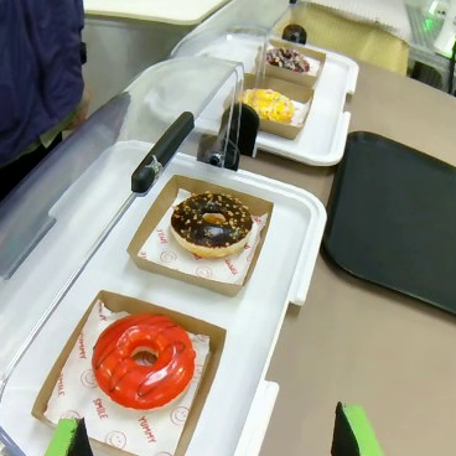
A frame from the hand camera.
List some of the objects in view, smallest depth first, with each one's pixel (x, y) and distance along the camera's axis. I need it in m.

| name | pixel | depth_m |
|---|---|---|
| red glazed donut | [141, 361] | 0.397 |
| chocolate donut | [207, 224] | 0.502 |
| white plastic tray | [321, 141] | 0.667 |
| yellow donut | [269, 104] | 0.673 |
| cardboard food tray | [304, 94] | 0.760 |
| cardboard food tray | [270, 71] | 0.783 |
| dark sprinkled donut | [286, 58] | 0.799 |

